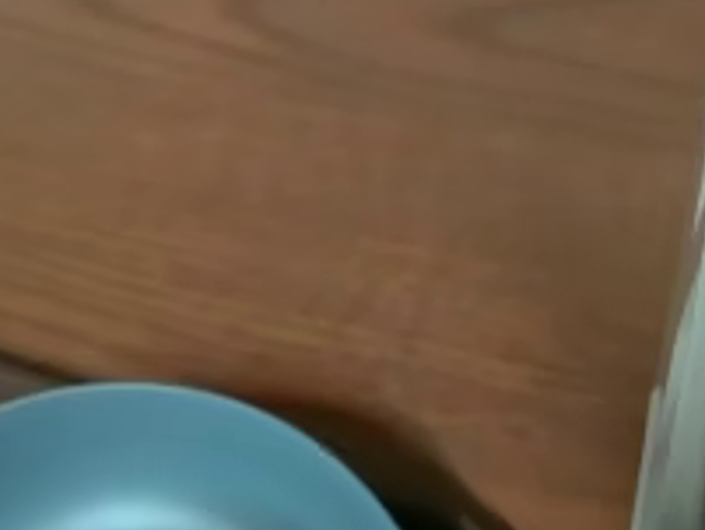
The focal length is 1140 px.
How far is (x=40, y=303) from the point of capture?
1.411ft

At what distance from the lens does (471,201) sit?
0.433m

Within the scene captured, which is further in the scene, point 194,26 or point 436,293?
point 194,26

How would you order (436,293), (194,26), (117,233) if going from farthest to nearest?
(194,26)
(117,233)
(436,293)

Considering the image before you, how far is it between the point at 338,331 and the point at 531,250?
76 mm

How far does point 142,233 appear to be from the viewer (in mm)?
445

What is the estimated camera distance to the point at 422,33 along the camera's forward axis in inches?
19.20

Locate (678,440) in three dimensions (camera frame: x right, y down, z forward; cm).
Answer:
(7.3, 3.9, 26.2)

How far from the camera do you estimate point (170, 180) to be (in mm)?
457

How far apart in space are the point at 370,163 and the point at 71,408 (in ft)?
0.534

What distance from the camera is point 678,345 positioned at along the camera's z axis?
0.309m

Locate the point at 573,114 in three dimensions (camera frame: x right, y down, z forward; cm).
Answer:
(8.7, -6.0, 45.1)

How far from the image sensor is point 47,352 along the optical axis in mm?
417

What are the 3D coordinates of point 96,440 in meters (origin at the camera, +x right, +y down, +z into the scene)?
(-0.078, 0.053, 0.348)

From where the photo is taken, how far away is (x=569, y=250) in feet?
1.360

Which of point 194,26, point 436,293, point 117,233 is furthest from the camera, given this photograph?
point 194,26

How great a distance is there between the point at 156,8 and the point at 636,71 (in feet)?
0.715

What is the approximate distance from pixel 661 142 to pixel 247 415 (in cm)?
20.2

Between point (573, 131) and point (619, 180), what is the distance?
0.097ft

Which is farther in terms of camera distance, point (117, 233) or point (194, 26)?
point (194, 26)

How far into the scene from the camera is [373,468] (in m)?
0.376

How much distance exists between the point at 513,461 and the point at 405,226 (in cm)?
10.2
